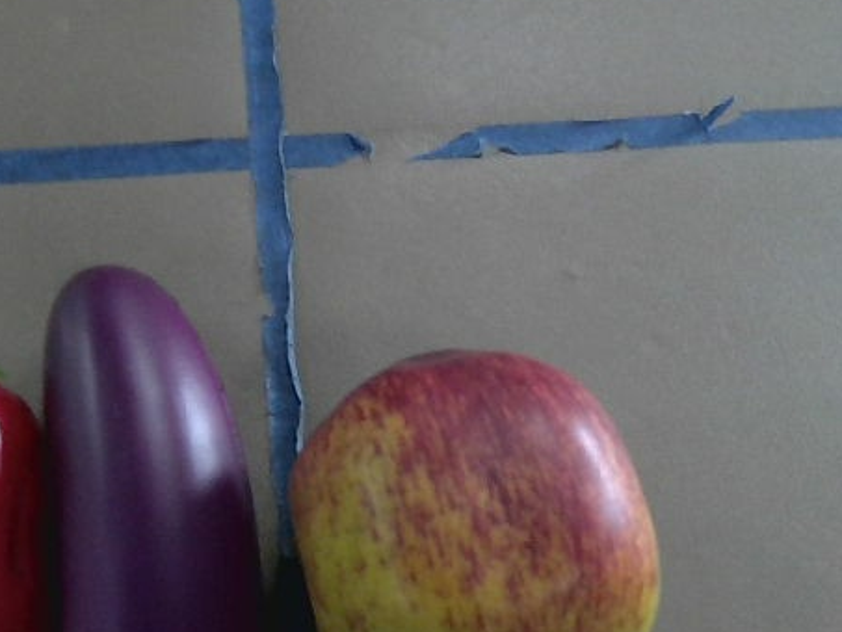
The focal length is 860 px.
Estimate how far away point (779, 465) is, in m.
0.23
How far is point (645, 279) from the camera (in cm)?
23.9
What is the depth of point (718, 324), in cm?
23.8
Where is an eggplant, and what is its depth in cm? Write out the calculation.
Location: (151, 491)
Opposite edges: (58, 551), (257, 549)
Span in the image = √((257 − 58)² + (551 − 549)²) = 199 px
Actual span ≈ 4.1 cm
Distance = focal length × actual span / span in the image = 860 × 4.1 / 199 = 17.7 cm
